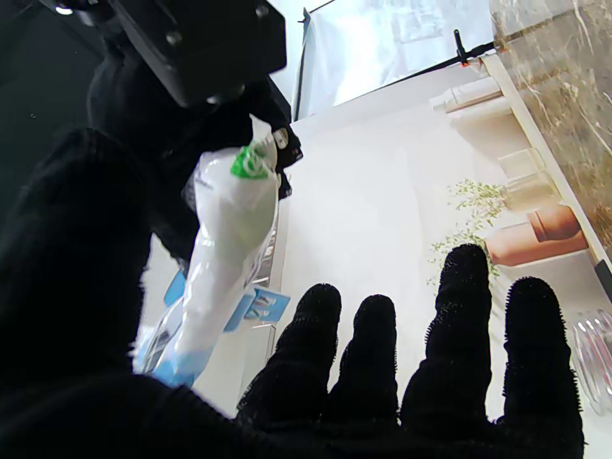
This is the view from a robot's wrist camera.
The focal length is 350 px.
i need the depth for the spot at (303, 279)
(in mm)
863 millimetres, roughly.
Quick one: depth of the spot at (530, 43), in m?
Approximately 0.488 metres.
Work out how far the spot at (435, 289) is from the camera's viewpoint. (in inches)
Roughly 26.1 inches from the viewpoint.
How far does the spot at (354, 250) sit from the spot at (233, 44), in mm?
Estimated: 743 millimetres.
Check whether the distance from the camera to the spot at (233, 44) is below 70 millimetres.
No.
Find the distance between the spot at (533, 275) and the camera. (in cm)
Depth: 57.4 centimetres.
